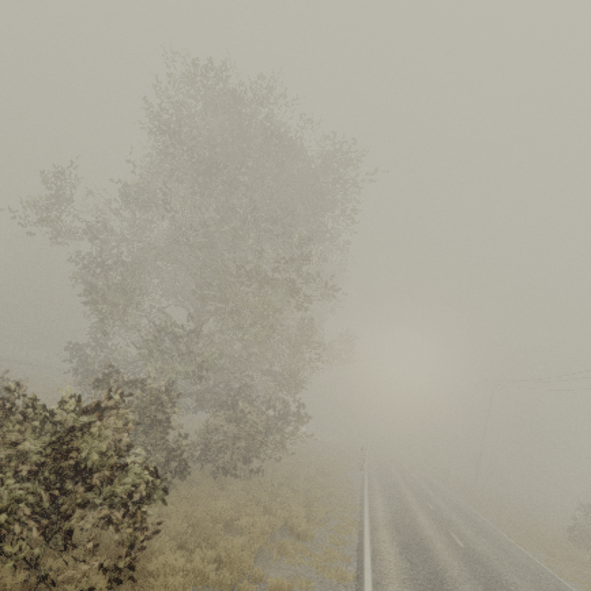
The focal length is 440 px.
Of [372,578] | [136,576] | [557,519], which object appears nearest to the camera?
[136,576]

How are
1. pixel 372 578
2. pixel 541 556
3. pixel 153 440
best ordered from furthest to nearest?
1. pixel 541 556
2. pixel 153 440
3. pixel 372 578

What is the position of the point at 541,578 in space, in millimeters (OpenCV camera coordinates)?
(8412, 9669, 13649)

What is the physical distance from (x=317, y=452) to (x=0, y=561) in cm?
3113

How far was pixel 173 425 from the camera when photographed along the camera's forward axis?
1301 cm

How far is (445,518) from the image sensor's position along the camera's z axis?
20400mm

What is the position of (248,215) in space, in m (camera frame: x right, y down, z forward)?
(-1.85, -3.31, 18.86)

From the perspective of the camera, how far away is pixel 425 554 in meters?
12.9

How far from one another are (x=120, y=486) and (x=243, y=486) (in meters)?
9.66

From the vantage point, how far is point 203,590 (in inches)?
315

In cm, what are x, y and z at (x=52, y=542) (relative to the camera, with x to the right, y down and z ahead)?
(-416, 432, 796)

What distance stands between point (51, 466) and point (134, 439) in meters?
6.81

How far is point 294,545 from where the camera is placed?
11424 mm

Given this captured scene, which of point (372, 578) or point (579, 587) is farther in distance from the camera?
point (579, 587)

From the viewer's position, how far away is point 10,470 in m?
6.99

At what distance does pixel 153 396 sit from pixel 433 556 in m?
10.0

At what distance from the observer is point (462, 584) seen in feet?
35.4

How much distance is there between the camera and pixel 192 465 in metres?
18.1

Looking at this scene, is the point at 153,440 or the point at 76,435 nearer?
the point at 76,435

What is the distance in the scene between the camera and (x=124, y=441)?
7041mm

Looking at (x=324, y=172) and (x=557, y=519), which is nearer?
(x=324, y=172)

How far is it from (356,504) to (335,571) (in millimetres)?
9722
